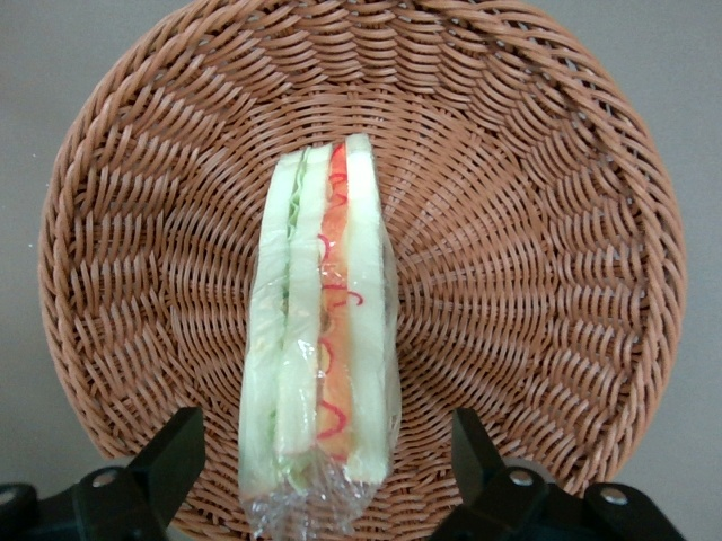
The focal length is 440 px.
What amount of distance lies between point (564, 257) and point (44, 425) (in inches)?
13.21

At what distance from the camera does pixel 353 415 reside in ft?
0.475

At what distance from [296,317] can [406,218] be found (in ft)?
0.327

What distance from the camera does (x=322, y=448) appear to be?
0.463ft

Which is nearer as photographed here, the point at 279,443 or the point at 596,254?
the point at 279,443

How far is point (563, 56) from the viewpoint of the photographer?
17.1 cm

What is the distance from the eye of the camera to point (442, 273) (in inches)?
9.34

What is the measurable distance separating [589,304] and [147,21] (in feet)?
0.900

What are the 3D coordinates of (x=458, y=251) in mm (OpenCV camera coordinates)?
(51, -13, 235)

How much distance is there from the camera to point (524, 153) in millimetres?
217

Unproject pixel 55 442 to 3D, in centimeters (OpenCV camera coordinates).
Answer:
(-20.3, 11.0, 28.7)

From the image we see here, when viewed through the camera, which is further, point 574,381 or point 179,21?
point 574,381

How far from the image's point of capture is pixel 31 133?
249 mm

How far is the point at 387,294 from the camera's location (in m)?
0.167

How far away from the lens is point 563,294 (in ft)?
0.746

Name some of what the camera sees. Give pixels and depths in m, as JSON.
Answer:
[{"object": "basket weave", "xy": [542, 282], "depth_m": 0.231}, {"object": "sandwich", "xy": [322, 327], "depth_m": 0.153}]

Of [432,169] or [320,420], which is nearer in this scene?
[320,420]

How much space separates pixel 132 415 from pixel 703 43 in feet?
1.148
